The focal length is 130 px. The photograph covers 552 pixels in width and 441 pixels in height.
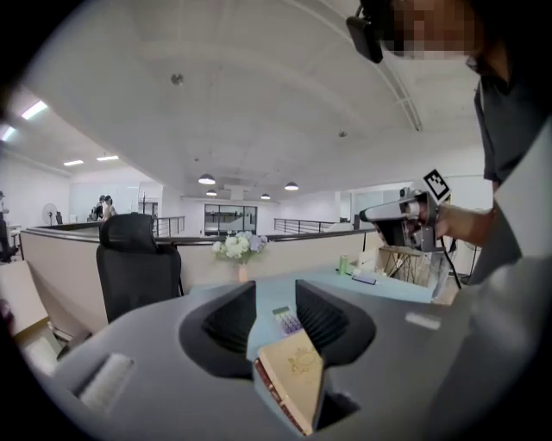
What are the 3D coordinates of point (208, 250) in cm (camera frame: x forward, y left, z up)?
(65.0, 37.8, -18.2)

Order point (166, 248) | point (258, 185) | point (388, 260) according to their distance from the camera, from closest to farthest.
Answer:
point (166, 248)
point (388, 260)
point (258, 185)

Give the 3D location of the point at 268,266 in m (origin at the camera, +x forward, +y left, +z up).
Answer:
(0.820, 0.056, -0.327)

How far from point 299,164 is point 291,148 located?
47.55 inches

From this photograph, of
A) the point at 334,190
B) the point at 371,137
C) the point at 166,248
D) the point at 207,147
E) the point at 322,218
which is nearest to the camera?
the point at 166,248

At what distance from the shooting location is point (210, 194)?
5.937 metres

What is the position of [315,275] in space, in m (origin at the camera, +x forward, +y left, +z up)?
(0.861, -0.273, -0.417)

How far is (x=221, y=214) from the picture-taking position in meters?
6.823

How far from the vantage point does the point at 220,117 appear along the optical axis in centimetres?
254.8

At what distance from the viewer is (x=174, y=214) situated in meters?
4.886

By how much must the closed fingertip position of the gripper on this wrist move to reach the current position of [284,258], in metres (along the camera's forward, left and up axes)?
(0.766, -0.041, -0.238)

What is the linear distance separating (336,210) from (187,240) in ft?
16.852

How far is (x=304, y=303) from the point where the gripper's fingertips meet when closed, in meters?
0.029

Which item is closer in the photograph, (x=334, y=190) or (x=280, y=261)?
(x=280, y=261)

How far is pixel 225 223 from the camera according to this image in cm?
691.5

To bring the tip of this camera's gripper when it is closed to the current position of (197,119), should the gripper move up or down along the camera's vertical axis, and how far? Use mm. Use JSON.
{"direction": "up", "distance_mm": 2478}

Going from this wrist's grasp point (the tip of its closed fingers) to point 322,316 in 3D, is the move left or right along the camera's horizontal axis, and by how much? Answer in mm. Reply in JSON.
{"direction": "right", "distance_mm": 22}

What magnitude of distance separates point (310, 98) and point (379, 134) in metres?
2.401

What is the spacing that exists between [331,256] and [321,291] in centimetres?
116.9

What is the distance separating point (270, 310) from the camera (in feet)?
1.595

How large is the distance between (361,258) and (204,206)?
7175mm

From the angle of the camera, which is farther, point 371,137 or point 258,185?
point 258,185

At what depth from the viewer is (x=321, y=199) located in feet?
17.988

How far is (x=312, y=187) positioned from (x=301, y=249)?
4.797 meters

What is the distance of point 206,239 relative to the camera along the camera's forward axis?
26.91 inches

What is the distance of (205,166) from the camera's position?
4815mm

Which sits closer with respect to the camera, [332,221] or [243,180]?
[332,221]
